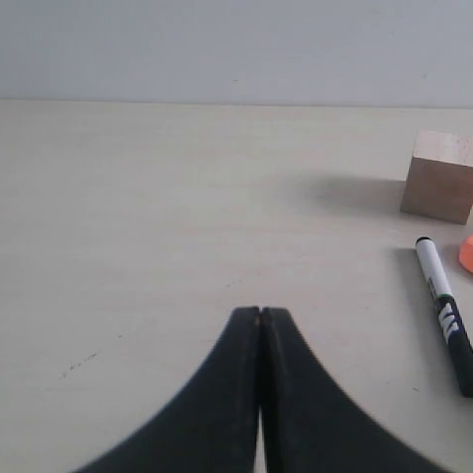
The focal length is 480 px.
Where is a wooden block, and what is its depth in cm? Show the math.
Position in the image: (446, 168)
Edges: (435, 218), (454, 135)
Apparent size = √((454 - 435)² + (218 - 135)²) = 85 px
Actual size ≈ 8.1 cm
Depth = focal length × actual size / apparent size = 480 × 8.1 / 85 = 45.7 cm
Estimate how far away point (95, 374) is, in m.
0.31
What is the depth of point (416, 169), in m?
0.44
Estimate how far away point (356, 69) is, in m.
0.64
